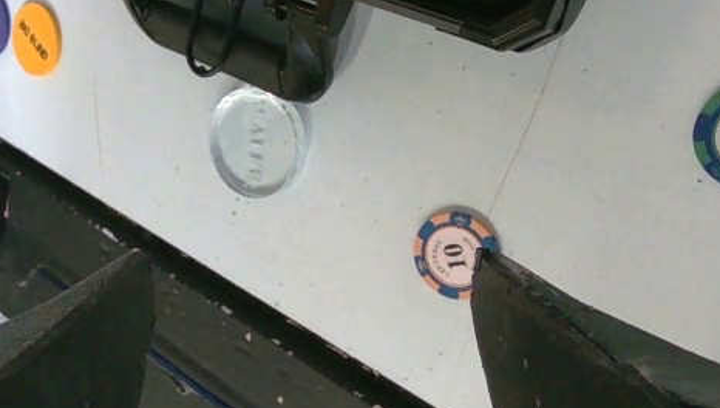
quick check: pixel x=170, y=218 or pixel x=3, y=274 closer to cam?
pixel x=170, y=218
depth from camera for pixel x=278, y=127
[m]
0.334 m
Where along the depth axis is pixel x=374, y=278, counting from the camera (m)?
0.329 m
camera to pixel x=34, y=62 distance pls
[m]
0.425 m
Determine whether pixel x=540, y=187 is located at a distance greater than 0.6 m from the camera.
no
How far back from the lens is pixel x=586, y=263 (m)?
0.277 m
